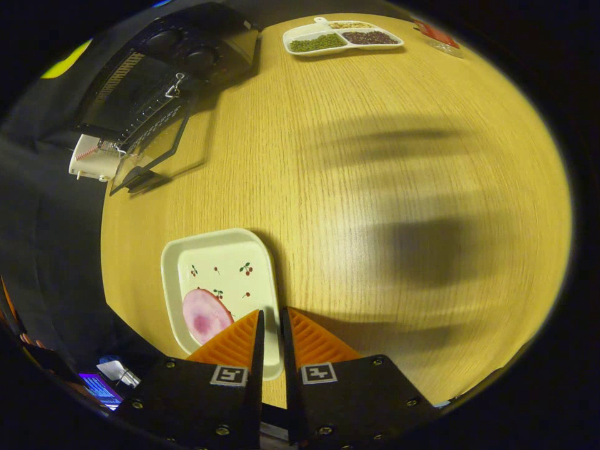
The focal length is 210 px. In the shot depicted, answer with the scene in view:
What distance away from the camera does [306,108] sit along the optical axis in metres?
0.15

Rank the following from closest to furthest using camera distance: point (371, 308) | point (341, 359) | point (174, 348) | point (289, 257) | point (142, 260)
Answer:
1. point (341, 359)
2. point (371, 308)
3. point (289, 257)
4. point (174, 348)
5. point (142, 260)

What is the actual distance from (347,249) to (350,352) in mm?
73

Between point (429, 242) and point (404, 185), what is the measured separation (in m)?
0.04

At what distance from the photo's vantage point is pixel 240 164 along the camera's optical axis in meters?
0.17

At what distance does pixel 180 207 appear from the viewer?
0.20 metres

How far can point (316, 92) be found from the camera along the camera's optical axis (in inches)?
5.89

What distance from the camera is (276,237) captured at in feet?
0.49

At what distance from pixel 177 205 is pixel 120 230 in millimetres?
249

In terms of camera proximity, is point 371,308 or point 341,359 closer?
point 341,359

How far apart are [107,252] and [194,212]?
0.43 m

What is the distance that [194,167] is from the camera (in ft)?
0.67

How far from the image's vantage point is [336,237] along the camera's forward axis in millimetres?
132

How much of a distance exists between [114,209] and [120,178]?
20.9 cm

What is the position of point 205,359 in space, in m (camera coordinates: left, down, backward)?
(0.043, 0.075, -0.068)

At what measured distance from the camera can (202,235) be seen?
0.516ft

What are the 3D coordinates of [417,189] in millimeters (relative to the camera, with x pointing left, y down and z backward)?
(-78, -27, -114)

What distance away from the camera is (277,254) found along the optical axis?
14.8 centimetres

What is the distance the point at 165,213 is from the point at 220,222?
0.362 ft

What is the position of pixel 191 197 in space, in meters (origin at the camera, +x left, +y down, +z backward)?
(0.119, -0.036, -0.197)

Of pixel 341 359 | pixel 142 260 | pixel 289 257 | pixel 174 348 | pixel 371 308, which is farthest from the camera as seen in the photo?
pixel 142 260

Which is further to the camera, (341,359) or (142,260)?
(142,260)

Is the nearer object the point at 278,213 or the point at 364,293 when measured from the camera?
the point at 364,293
